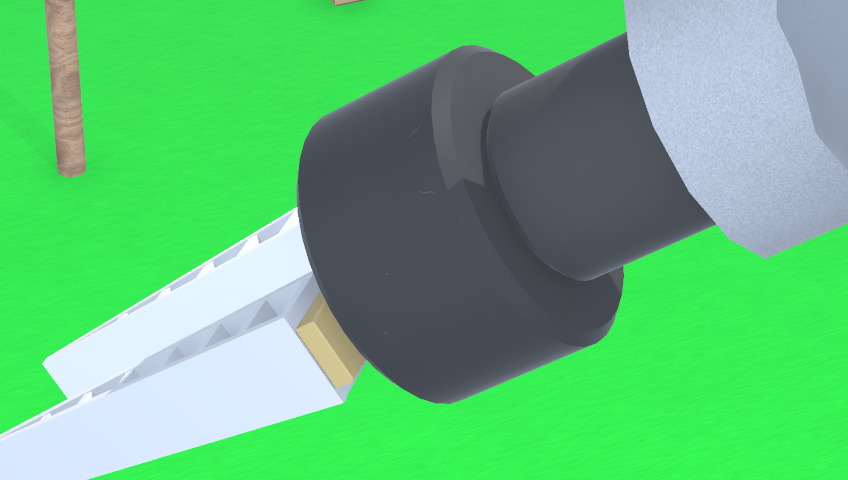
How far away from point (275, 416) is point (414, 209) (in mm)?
70

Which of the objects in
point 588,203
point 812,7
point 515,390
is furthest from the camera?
point 515,390

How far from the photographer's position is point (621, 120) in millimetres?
576

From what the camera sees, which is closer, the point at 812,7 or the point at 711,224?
the point at 812,7

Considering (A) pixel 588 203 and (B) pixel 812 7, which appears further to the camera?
(A) pixel 588 203

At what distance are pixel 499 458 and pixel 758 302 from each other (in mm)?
335

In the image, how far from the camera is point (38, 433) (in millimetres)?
660

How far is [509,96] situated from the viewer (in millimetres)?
603

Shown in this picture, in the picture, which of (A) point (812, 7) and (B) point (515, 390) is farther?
(B) point (515, 390)

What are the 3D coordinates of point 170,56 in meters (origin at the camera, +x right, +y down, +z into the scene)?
(-0.268, -0.194, 2.592)

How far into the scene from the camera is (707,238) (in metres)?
2.308

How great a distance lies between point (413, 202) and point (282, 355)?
0.174 ft

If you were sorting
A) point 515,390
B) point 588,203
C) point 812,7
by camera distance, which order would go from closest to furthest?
point 812,7
point 588,203
point 515,390

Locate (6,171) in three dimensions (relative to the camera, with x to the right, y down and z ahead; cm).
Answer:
(-40.7, -6.7, 239.1)

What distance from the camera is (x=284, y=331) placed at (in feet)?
1.973

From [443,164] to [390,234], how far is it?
2.2 centimetres

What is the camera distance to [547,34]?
8.683 ft

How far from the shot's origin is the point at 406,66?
101.64 inches

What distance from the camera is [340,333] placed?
0.606 metres

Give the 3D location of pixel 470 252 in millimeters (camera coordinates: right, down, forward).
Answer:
(11, 3, 582)

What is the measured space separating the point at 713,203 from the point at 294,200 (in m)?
1.803

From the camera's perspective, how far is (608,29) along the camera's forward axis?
2.659 metres

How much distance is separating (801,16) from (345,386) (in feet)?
0.502
